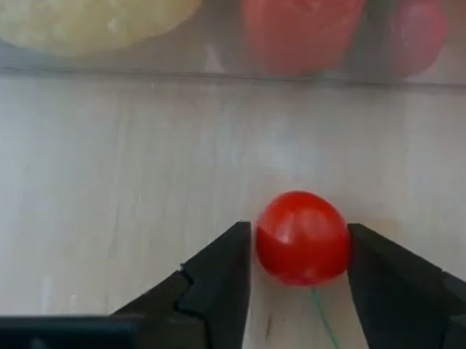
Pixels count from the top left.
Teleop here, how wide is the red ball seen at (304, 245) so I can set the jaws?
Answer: 2.4 cm.
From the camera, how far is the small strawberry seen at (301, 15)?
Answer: 8.6 cm.
